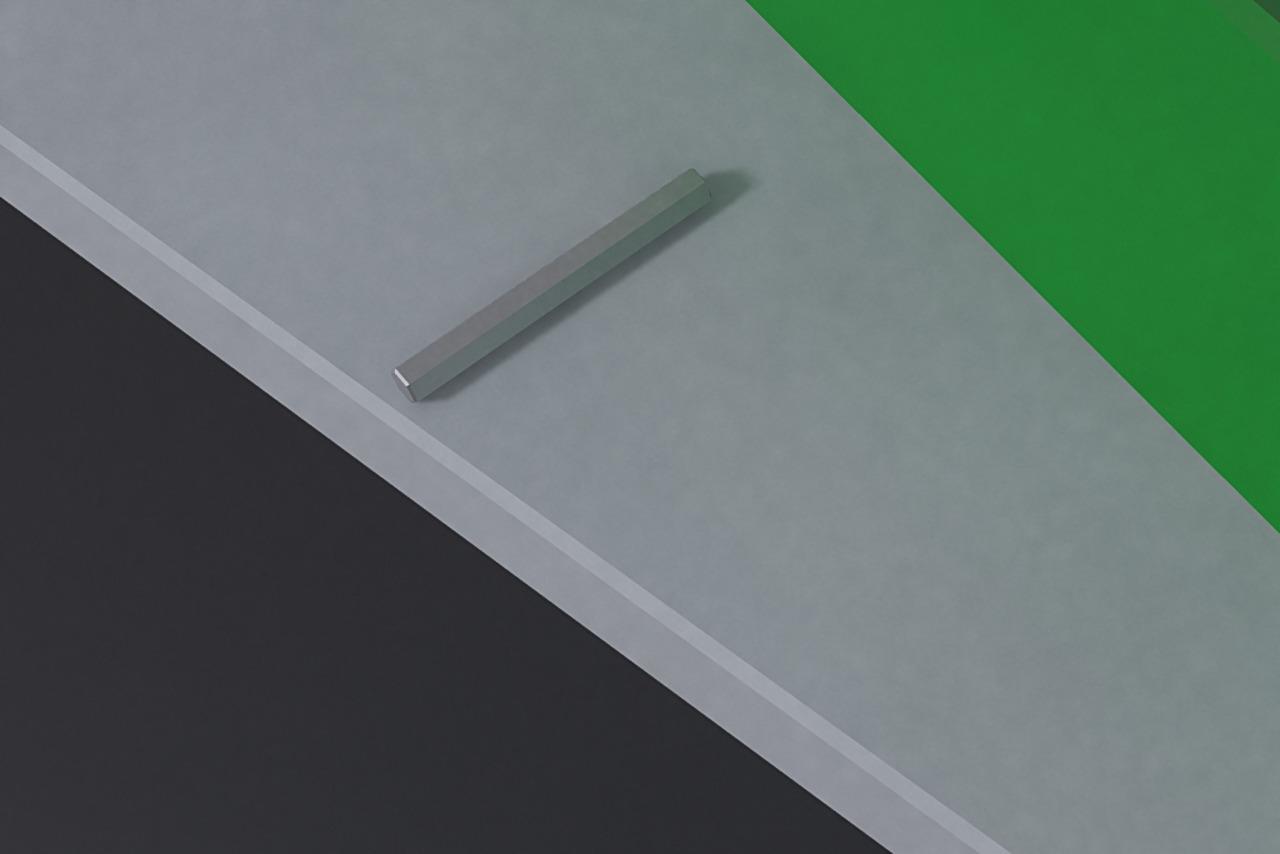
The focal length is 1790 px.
Which is closest to the camera between point (1263, 41) and point (205, 208)?
point (1263, 41)
Which is closest to the camera between point (536, 602) and point (663, 488)?
point (663, 488)
Depth estimate for point (1019, 481), please. [metres]
0.264
